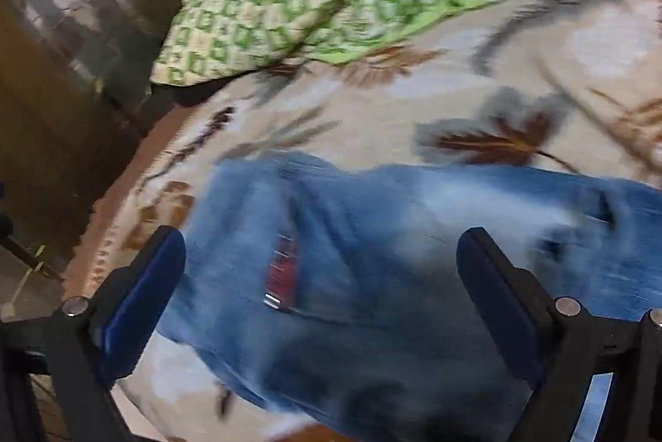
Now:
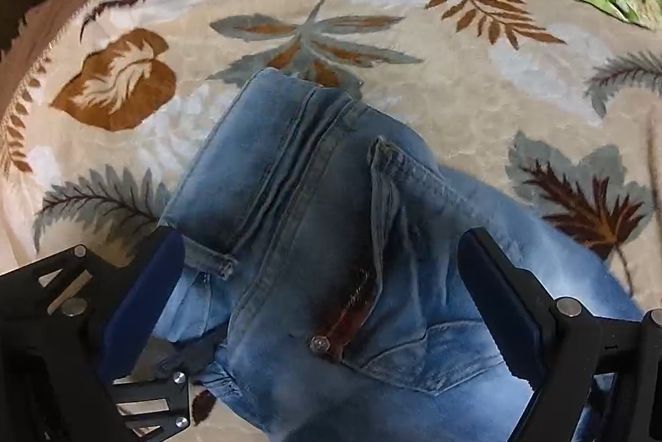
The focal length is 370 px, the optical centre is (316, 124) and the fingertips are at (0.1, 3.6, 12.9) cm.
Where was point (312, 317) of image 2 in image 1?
[262, 284]
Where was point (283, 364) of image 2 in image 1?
[247, 320]
